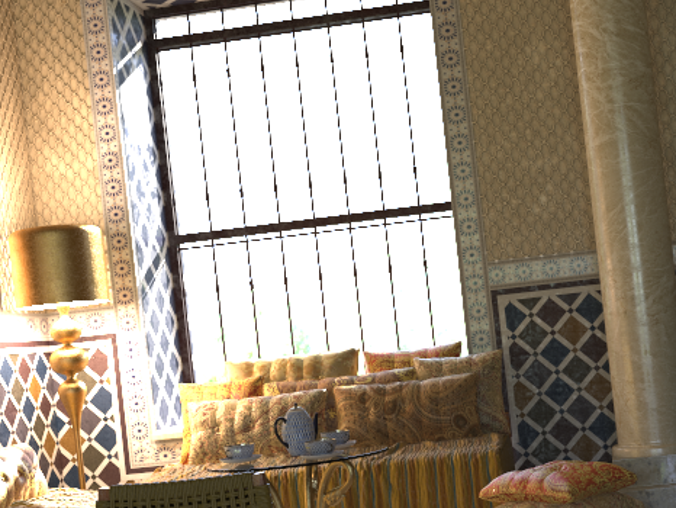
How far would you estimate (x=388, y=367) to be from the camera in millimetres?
10638

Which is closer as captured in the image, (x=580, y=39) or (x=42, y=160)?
(x=580, y=39)

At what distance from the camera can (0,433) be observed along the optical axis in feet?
34.0

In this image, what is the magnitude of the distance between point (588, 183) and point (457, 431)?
237 centimetres

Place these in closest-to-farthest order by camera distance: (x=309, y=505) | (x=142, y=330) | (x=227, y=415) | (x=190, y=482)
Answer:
1. (x=190, y=482)
2. (x=309, y=505)
3. (x=227, y=415)
4. (x=142, y=330)

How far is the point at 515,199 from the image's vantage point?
35.1ft

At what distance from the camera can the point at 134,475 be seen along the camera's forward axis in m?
11.2

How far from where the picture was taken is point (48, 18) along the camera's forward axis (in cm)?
1161

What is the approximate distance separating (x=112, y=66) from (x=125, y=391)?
2.83 m

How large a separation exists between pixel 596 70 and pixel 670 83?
1.08 metres

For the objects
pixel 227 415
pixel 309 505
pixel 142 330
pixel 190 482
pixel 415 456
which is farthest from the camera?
pixel 142 330

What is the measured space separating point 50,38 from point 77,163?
112 cm

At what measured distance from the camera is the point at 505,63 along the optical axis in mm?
10771

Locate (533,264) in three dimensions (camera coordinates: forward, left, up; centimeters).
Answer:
(1063, -163, -9)

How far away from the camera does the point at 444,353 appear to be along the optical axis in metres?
10.6

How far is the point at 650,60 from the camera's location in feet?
32.2

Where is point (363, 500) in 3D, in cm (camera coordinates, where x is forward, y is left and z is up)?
(945, -19, -182)

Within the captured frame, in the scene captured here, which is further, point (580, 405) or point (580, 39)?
point (580, 405)

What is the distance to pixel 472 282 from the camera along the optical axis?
10.7 meters

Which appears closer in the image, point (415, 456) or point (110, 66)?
point (415, 456)

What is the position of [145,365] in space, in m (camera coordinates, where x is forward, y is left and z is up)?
(11.27, 1.66, -0.97)

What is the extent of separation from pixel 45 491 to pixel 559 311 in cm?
432

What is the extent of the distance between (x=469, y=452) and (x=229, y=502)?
519cm
